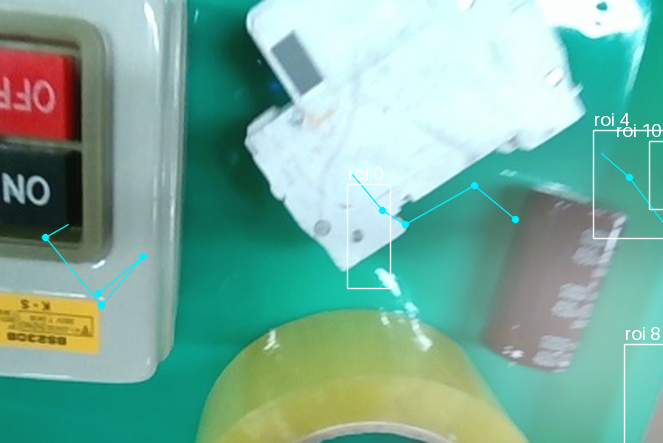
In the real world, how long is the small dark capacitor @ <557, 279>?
It's about 2.0 in long.
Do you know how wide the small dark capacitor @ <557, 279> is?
The small dark capacitor @ <557, 279>: about 1.0 in.
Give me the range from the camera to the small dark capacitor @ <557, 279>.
It's about 7.2 in away.
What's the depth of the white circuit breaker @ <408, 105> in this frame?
Close to 6.2 in.
